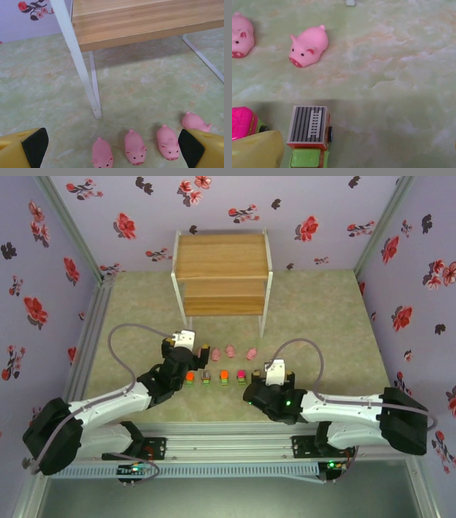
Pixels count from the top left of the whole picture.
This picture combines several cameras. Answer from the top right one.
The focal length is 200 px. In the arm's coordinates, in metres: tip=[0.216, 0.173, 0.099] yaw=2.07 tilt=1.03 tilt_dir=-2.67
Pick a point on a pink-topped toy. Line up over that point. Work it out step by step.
Pink-topped toy: at (234, 124)
Going straight down, the gripper lands at: (365, 165)
Error right in the picture: about -0.098 m
Error up in the picture: about 0.024 m
Picture right, in the arm's axes = (cos(yaw), sin(yaw)) = (cos(2.07), sin(2.07)) = (-0.479, 0.878)
Picture up, in the arm's axes = (-sin(yaw), cos(yaw)) = (-0.878, -0.479)
Move = error right * picture right + error up * picture up = -0.098 * (-0.479, 0.878) + 0.024 * (-0.878, -0.479) = (0.026, -0.098) m
Goal = tip + move = (0.216, 0.173) + (0.026, -0.098) = (0.242, 0.075) m
Length of the move = sqrt(0.026^2 + (-0.098)^2) = 0.101 m
Lined up to begin with (within 0.02 m)? 0.101 >= 0.02, so no
